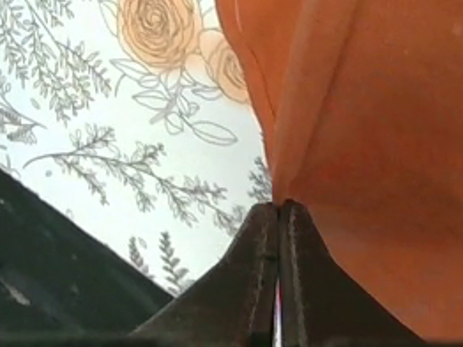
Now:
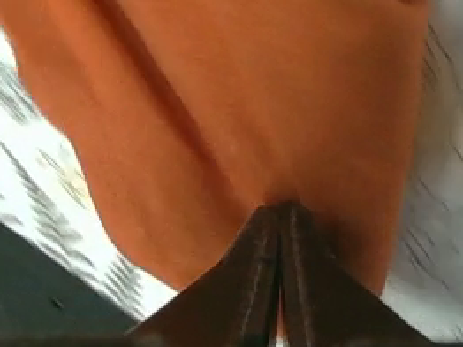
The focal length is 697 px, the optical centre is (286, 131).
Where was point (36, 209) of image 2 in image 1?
hidden
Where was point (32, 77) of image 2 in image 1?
hidden
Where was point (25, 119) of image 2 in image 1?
hidden
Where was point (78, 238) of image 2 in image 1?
hidden
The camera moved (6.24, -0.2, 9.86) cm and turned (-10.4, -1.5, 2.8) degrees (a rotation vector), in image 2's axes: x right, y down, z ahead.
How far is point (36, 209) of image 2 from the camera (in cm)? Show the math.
Match in image 1: hidden, so can't triangulate
Estimated depth ≈ 20.4 cm
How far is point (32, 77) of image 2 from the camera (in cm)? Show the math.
Match in image 1: hidden, so can't triangulate
Estimated depth ≈ 16.9 cm
